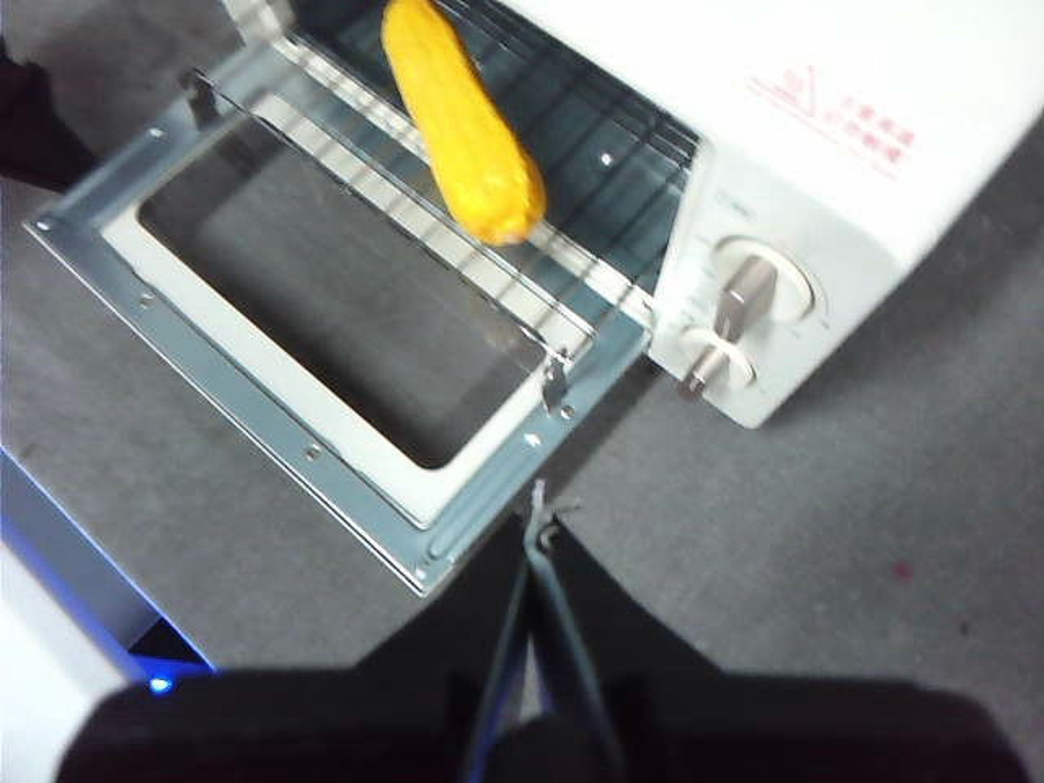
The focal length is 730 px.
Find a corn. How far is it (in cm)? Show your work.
Pixel: (462, 123)
Endpoints: (421, 141), (490, 100)
Apparent span = sqrt((490 - 421)^2 + (141 - 100)^2) = 80 px
Actual span ≈ 3.5 cm
Distance from the camera = focal length * actual span / apparent span = 730 * 3.5 / 80 = 31.9 cm
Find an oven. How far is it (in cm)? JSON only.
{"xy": [881, 97], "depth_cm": 20.6}
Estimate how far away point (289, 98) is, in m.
0.406
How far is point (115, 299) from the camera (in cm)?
37.1
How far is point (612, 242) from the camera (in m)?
0.372
